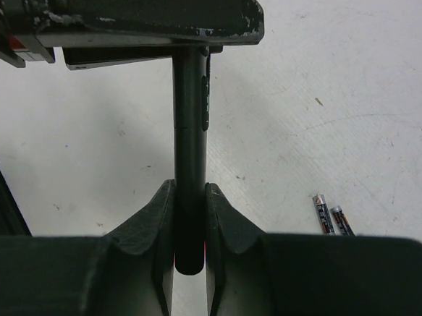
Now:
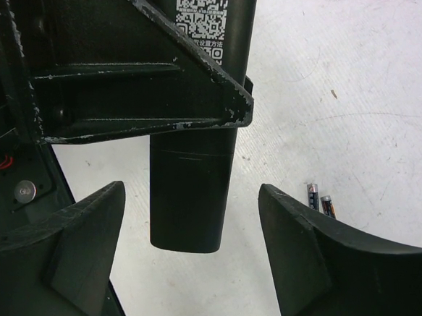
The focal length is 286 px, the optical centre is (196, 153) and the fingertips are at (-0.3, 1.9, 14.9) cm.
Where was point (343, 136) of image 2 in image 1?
[337, 141]
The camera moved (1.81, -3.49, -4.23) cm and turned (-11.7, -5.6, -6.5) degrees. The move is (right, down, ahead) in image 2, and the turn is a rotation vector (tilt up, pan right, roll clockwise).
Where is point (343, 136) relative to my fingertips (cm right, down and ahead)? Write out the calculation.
Match in image 1: (337, 141)
Lens distortion: small
Without the rotation = (337, 141) rotated by (11.7, 5.6, 6.5) degrees = (382, 98)
Shift in x = 382 - 343 = 39 px
Pixels from centre = 382 - 196 = 186 px
Depth = (focal length × move right - pixels from centre × move ahead) / shift = (286 × 1.81 - 186 × (-4.23)) / 39 = (517.66 - (-786.78)) / 39 = 1304.44 / 39 = 33.4 cm
Right of the camera ≈ 17.4 cm
Down from the camera ≈ -2.1 cm
From the fingertips = (right, down, depth) - fingertips = (17.4, -2.1, 33.4) - (-0.3, 1.9, 14.9) = (17.7, -4.0, 18.5) cm
Between the fingers? no
